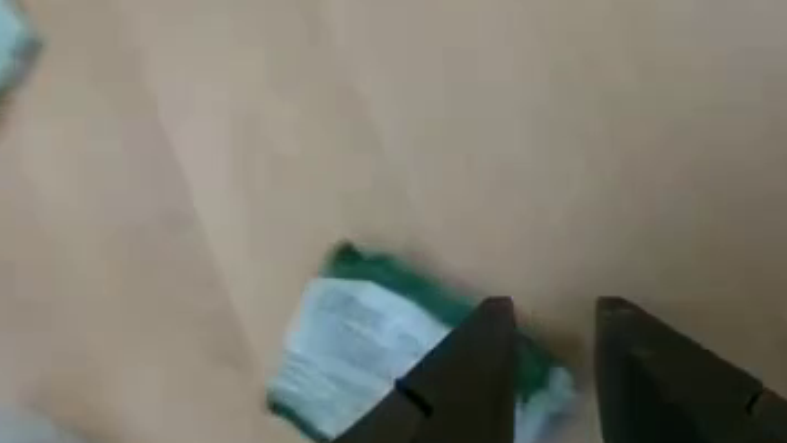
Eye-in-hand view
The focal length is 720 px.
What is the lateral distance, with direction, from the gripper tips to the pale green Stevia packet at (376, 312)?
Left by 2.8cm
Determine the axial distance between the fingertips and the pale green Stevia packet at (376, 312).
About 1.1cm
